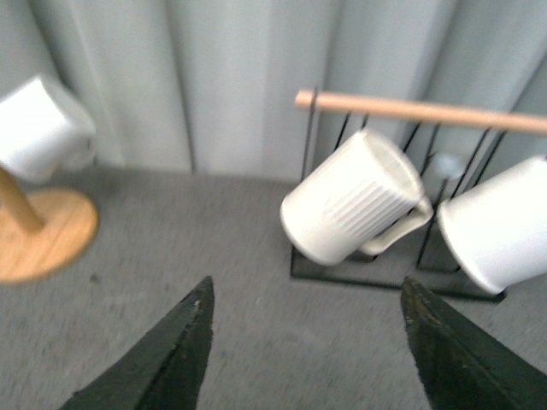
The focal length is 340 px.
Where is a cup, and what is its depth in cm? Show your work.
Position in the image: (337, 213)
Edge pixels: (304, 255), (409, 161)
Size in pixels = √((409 − 304)² + (255 − 161)²) = 141 px
True size ≈ 11.9 cm
Depth = focal length × true size ÷ size in pixels = 340 × 11.9 ÷ 141 = 28.7 cm
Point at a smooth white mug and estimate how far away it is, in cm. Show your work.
Position in the image: (46, 127)
Edge pixels: (47, 76), (47, 178)
Size in pixels = 178 − 76 = 102 px
True size ≈ 9.3 cm
Depth = focal length × true size ÷ size in pixels = 340 × 9.3 ÷ 102 = 31.0 cm
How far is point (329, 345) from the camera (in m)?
0.31
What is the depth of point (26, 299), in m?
0.33
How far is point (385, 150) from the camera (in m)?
0.28
